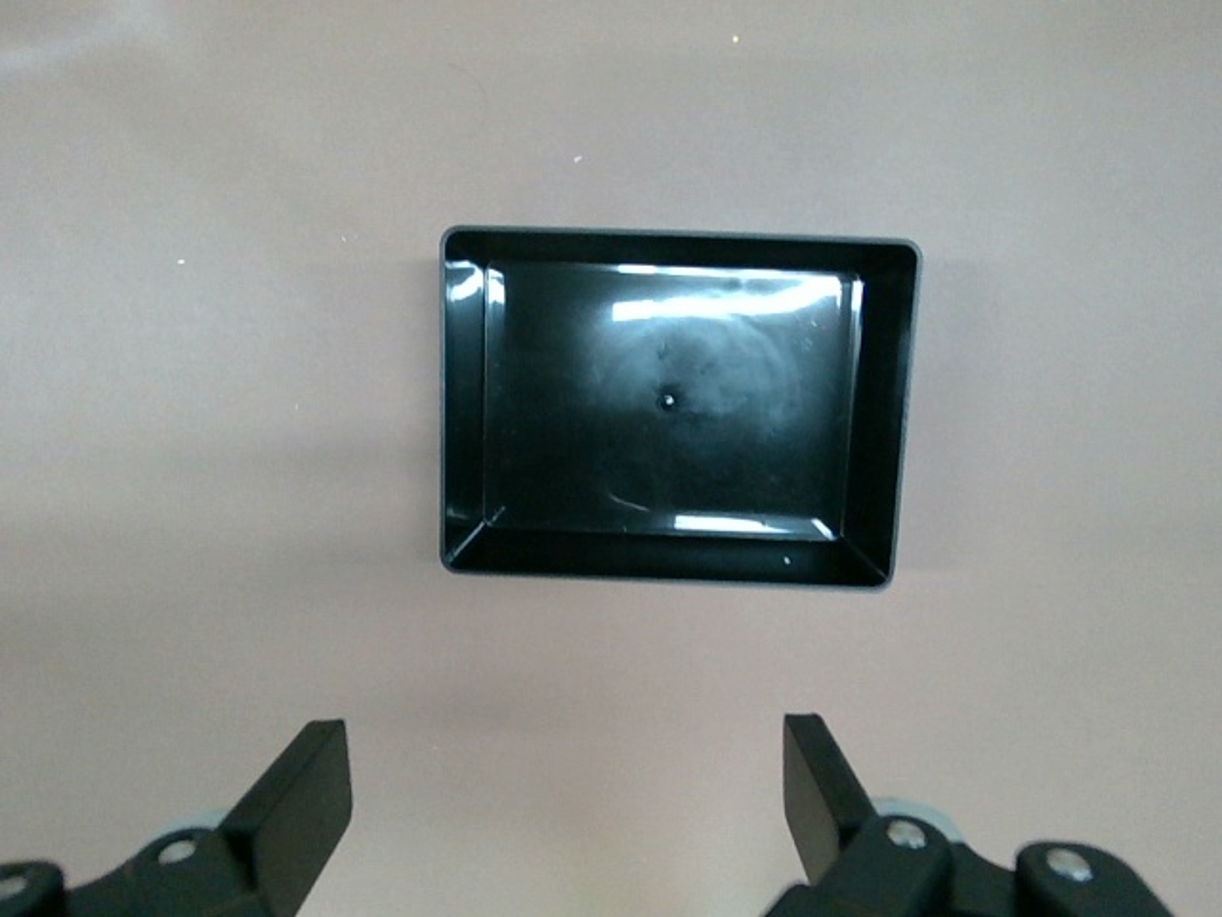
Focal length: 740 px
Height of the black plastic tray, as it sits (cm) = 5.7
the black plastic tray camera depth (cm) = 60.1
